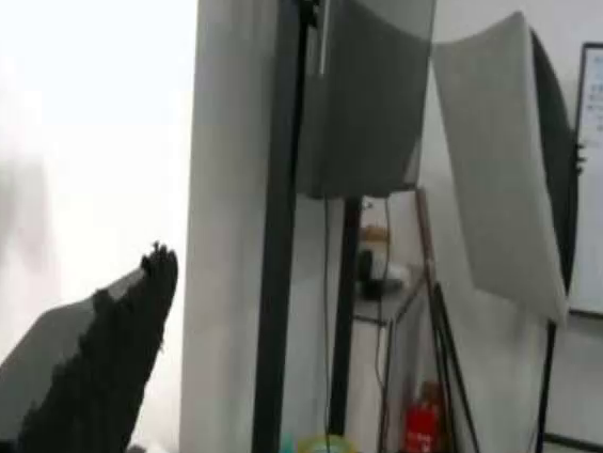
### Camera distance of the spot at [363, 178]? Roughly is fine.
Approx. 3 feet.

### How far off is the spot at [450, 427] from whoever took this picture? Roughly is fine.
Approx. 9 feet.

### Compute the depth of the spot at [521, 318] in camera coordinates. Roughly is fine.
Approx. 10 feet.

